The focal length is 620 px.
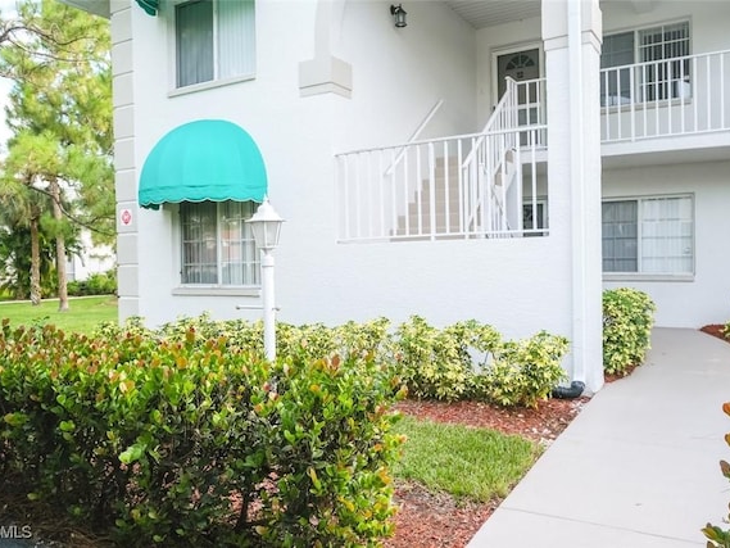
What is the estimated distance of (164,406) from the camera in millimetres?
3127

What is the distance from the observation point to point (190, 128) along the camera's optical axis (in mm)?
8825

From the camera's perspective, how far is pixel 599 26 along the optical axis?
718 cm

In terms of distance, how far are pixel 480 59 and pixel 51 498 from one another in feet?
38.4

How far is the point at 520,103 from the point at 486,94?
0.70 meters

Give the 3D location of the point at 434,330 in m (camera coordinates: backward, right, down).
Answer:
(-6.83, 0.76, 0.62)

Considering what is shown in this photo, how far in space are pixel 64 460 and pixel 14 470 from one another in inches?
24.3

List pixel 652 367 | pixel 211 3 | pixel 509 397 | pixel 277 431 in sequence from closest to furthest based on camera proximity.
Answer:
pixel 277 431 → pixel 509 397 → pixel 652 367 → pixel 211 3

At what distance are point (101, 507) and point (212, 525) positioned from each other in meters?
0.76

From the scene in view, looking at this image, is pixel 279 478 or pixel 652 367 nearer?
pixel 279 478

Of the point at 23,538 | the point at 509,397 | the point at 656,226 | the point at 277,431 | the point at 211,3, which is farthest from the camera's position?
the point at 656,226

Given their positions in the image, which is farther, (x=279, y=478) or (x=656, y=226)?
(x=656, y=226)

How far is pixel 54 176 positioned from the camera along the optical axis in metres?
15.7

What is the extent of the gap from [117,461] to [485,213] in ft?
18.2

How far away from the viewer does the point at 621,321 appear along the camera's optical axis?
774 centimetres

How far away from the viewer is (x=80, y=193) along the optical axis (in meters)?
17.4

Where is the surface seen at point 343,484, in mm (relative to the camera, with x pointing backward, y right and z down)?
(-2909, -102, 981)

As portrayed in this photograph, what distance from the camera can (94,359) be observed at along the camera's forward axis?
364 centimetres

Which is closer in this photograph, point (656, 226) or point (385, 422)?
point (385, 422)

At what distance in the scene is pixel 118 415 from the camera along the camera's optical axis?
316 centimetres

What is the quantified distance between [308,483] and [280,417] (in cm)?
34

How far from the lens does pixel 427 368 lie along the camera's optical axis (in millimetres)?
6579

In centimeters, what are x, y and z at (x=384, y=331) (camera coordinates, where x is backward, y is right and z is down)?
(-712, 22, 66)
